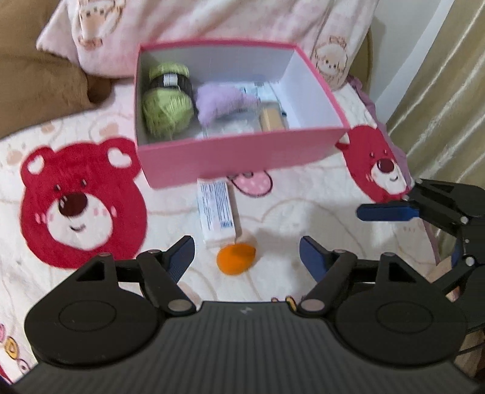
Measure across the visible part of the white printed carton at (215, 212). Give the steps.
Real size ≈ 4.2 cm
Endpoints: (199, 215), (232, 210)
Size in pixels = √((232 − 199)² + (215 − 210)²) = 33 px
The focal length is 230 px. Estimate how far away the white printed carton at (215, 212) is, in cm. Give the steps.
Distance = focal length × real size / size in pixels = 230 × 4.2 / 33 = 29.3 cm
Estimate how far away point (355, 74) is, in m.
0.645
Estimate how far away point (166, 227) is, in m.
0.281
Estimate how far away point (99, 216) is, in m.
0.260
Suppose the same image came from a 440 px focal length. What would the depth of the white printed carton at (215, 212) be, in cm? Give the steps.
Distance = focal length × real size / size in pixels = 440 × 4.2 / 33 = 56.0 cm
